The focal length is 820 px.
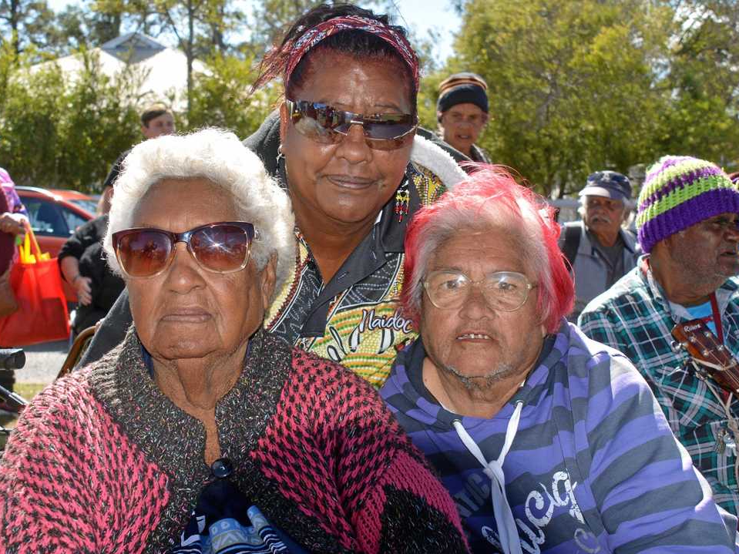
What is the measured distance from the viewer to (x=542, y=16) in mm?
18973

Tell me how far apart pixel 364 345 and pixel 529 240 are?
0.63m

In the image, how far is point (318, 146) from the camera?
2425 millimetres

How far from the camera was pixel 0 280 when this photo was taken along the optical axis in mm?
5964

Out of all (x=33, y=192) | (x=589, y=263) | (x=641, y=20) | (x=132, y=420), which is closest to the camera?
(x=132, y=420)

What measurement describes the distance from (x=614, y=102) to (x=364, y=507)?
685 inches

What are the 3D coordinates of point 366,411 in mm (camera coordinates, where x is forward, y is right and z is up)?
(2147, -8, -349)

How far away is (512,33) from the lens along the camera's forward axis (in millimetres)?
18946

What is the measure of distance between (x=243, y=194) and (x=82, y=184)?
63.3 feet

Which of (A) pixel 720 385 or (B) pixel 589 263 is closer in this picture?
(A) pixel 720 385

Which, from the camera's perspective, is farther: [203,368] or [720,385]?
[720,385]

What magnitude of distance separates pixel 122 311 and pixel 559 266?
4.04ft

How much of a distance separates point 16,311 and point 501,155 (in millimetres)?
14874

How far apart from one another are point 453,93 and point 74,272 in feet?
9.59

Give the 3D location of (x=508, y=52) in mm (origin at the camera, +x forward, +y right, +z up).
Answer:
(18962, 3213, 5166)

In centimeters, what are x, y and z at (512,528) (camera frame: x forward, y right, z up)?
(213, 37, -65)

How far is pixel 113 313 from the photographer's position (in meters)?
2.32

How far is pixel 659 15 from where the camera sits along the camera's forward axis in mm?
19686

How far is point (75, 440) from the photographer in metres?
1.87

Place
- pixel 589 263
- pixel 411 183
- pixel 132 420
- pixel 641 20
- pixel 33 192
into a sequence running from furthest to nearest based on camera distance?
pixel 641 20, pixel 33 192, pixel 589 263, pixel 411 183, pixel 132 420

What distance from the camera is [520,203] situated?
2.30 metres

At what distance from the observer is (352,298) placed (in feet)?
8.52
